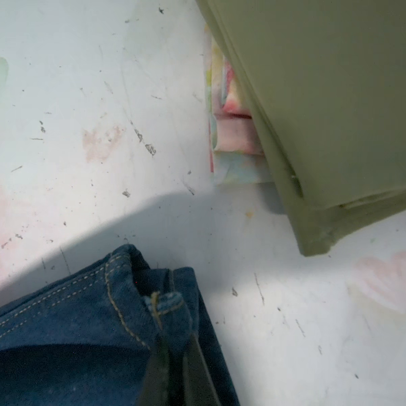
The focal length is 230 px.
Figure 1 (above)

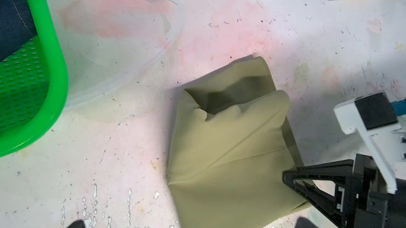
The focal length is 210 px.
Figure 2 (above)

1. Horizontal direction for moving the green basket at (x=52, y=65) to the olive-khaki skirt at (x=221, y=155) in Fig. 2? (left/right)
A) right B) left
A
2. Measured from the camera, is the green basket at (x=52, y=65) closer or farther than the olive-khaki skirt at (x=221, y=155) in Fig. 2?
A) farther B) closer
B
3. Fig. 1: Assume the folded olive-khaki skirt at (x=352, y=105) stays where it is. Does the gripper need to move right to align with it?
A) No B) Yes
B
